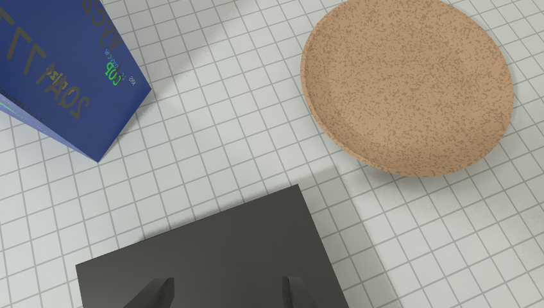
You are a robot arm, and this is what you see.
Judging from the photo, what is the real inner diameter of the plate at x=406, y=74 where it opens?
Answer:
roughly 16 cm
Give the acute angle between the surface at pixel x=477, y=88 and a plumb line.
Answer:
roughly 66°
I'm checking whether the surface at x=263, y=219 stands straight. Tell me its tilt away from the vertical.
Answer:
roughly 90°
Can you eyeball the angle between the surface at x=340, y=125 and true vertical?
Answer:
roughly 65°
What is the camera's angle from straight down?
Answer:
roughly 20°
